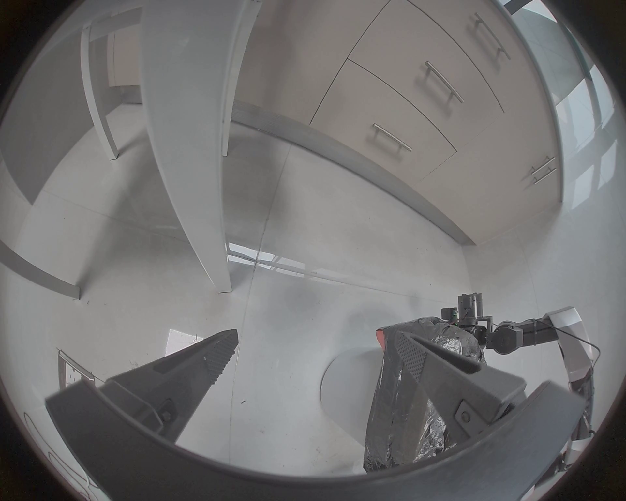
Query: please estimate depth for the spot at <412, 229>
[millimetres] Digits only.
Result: 695
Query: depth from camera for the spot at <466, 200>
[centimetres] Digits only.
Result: 58
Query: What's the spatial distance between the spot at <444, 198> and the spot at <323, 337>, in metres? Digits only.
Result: 0.74
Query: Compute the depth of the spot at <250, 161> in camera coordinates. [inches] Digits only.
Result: 17
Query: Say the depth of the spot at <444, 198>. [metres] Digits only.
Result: 0.60
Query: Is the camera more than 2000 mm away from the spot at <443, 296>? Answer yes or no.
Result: no
